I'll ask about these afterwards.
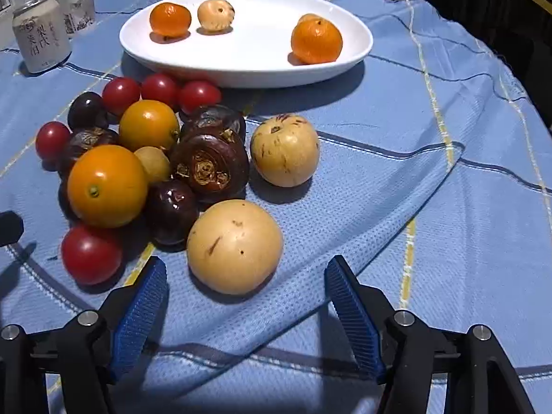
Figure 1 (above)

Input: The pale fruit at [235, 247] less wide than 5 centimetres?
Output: yes
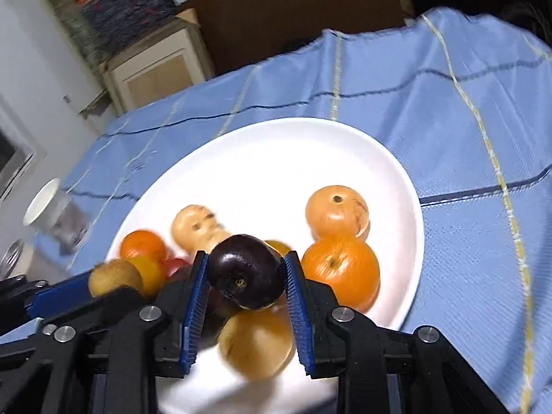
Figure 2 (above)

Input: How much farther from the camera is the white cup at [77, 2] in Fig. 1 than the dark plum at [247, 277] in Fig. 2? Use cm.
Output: 18.2 centimetres
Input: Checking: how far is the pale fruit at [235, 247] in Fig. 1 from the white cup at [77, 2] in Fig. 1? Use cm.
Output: about 40.2 centimetres
